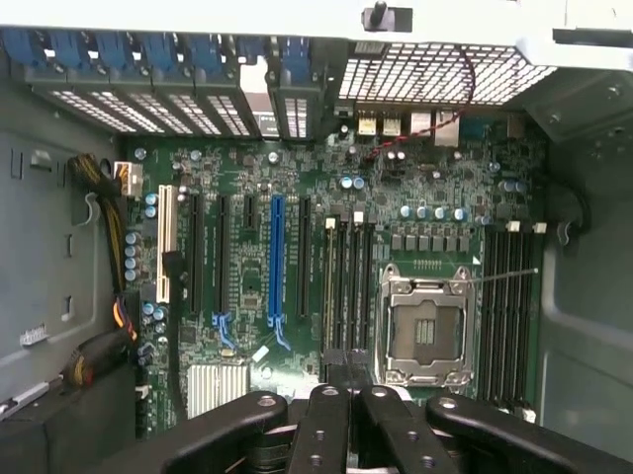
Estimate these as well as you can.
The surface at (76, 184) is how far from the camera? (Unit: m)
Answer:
Roughly 0.24 m.
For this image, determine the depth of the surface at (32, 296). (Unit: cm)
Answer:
Roughly 21 cm.
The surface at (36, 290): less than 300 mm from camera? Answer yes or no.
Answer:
Yes.
